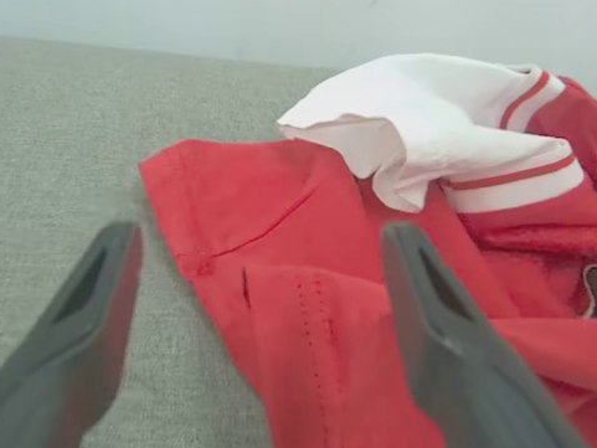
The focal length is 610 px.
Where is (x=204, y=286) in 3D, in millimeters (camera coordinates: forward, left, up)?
(211, 33, -22)

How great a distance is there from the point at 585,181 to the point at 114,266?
0.694ft

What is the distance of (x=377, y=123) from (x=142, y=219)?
0.100m

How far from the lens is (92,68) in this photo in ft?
1.107

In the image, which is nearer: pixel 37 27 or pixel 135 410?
pixel 135 410

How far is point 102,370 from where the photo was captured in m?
0.083

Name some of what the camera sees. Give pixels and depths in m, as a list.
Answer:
- garment (564, 334): 0.160 m

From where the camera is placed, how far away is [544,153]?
23.7cm

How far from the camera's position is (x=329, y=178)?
24.2cm

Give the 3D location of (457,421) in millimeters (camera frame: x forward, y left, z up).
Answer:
(80, -21, -26)

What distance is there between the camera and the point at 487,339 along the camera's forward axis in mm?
83

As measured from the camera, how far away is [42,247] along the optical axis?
0.217 metres

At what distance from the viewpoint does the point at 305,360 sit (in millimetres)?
146

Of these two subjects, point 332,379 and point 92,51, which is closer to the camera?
point 332,379

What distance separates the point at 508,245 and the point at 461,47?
41.5cm

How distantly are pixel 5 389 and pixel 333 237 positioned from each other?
16.2cm

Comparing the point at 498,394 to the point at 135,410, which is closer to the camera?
the point at 498,394

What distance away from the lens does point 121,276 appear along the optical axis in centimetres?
9.1
